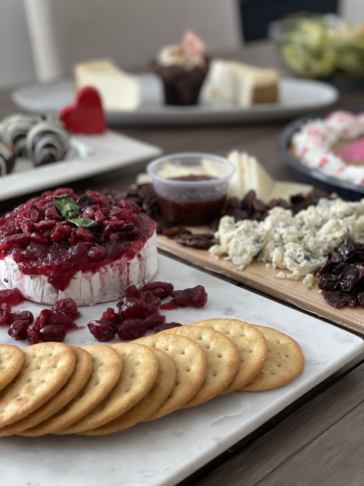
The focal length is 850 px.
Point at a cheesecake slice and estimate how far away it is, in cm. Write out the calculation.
Position in the image: (109, 84)
Endpoints: (75, 65), (140, 101)
Apparent size = √((140 - 75)² + (101 - 65)²) = 74 px
True size ≈ 8.1 cm
Depth = focal length · true size / apparent size = 850 · 8.1 / 74 = 93.0 cm
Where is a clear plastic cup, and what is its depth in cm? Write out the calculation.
Position in the image: (191, 186)
Endpoints: (153, 186), (228, 186)
Apparent size = 228 - 153 = 75 px
True size ≈ 6.1 cm
Depth = focal length · true size / apparent size = 850 · 6.1 / 75 = 69.1 cm
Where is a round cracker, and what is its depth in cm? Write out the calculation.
Position in the image: (88, 393)
Endpoints: (37, 435), (118, 354)
Apparent size = √((118 - 37)² + (435 - 354)²) = 115 px
True size ≈ 6.7 cm
Depth = focal length · true size / apparent size = 850 · 6.7 / 115 = 49.5 cm
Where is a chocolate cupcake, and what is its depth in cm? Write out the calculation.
Position in the image: (183, 69)
Endpoints: (176, 104), (189, 31)
Apparent size = √((189 - 176)² + (104 - 31)²) = 74 px
True size ≈ 8.1 cm
Depth = focal length · true size / apparent size = 850 · 8.1 / 74 = 93.0 cm
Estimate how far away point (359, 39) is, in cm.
97.6
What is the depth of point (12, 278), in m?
0.595
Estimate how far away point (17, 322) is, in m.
0.557
